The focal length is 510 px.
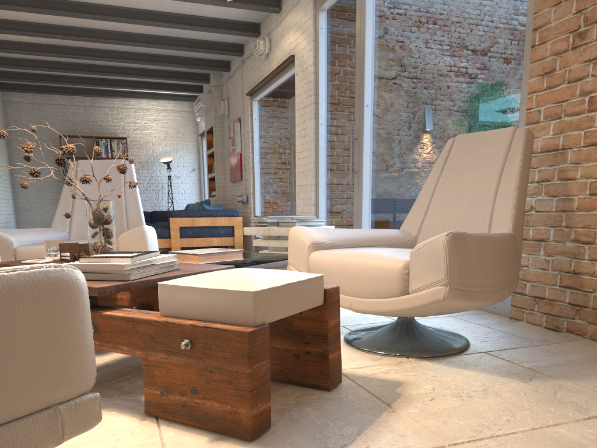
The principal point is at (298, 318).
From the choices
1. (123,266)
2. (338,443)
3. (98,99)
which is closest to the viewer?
(338,443)

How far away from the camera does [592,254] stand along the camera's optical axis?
7.69ft

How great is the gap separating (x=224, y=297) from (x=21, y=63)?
29.5 feet

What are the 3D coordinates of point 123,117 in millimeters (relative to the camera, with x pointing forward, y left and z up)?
(11054, 3810, 4375)

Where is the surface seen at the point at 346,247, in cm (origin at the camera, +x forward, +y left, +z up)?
(252, -24, 35)

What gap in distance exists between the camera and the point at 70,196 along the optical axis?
3.70 m

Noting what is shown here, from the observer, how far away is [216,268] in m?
2.05

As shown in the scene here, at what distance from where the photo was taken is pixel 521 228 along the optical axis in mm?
2274

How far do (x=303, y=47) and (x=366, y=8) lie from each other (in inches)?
53.3

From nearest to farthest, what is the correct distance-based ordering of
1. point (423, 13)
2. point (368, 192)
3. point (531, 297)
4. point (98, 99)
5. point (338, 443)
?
point (338, 443) < point (531, 297) < point (423, 13) < point (368, 192) < point (98, 99)

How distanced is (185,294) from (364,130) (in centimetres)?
343

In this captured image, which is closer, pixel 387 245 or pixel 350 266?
pixel 350 266

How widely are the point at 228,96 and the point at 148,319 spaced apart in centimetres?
815

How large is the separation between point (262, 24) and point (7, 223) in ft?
20.7

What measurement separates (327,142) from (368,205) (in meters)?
1.12

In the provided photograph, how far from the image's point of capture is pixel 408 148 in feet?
12.6

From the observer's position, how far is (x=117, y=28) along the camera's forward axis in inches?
269

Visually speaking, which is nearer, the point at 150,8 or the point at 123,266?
the point at 123,266

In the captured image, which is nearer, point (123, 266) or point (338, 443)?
point (338, 443)

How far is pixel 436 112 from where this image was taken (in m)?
3.50

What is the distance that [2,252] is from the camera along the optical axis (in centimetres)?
306

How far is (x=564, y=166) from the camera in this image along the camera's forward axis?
2.45 metres

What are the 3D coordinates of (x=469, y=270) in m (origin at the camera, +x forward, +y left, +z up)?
(1.80, -0.60, 0.17)
